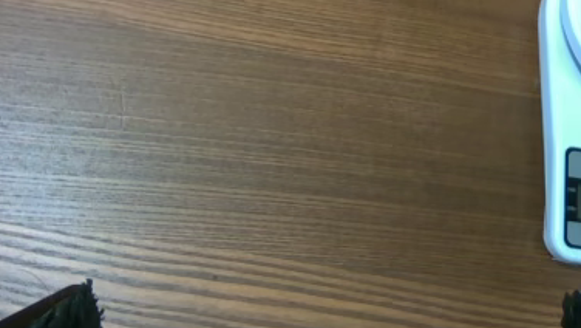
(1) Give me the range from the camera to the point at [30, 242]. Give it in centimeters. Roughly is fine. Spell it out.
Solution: Twenty-six centimetres
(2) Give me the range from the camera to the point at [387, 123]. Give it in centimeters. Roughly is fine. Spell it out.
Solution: Twenty-nine centimetres
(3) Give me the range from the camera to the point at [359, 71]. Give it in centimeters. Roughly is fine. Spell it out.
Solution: Thirty centimetres
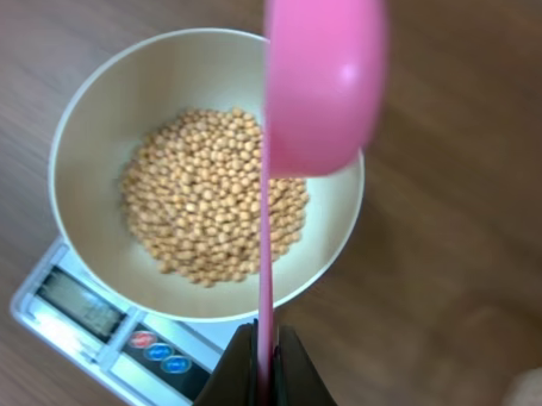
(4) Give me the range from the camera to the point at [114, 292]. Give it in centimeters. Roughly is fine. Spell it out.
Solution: Eighteen centimetres
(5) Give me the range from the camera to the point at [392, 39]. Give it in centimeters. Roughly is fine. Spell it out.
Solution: Thirty-six centimetres
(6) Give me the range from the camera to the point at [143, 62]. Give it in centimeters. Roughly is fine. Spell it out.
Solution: Twenty-three centimetres
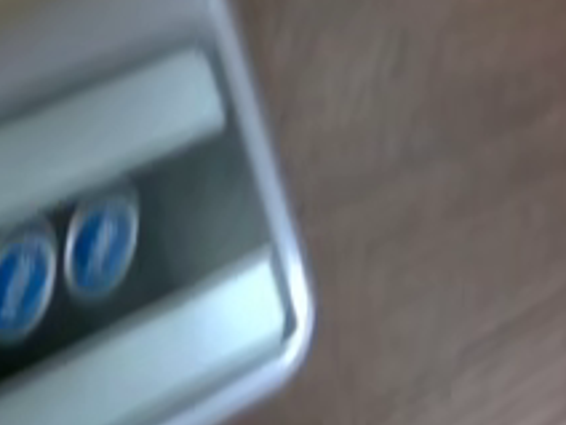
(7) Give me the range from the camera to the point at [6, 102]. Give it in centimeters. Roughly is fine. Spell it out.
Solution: Twelve centimetres
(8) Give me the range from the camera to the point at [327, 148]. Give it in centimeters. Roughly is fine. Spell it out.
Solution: Seventeen centimetres
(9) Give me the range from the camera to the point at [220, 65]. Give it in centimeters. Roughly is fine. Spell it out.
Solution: Fourteen centimetres
